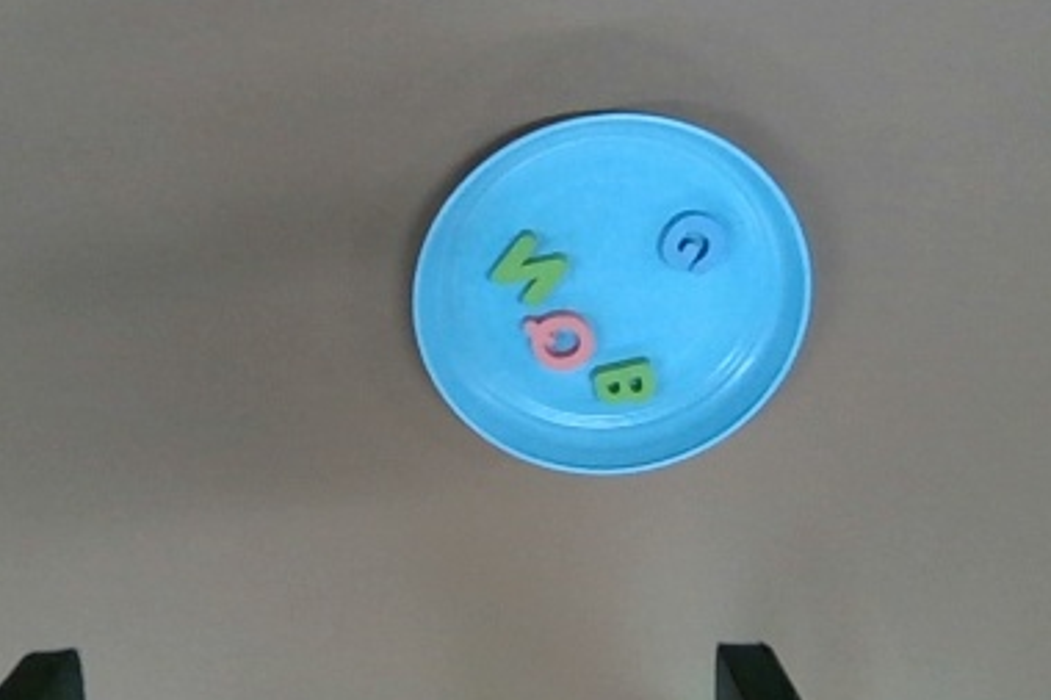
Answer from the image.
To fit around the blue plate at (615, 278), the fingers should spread 19.9 centimetres.
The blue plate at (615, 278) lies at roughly 55.4 centimetres from the camera.
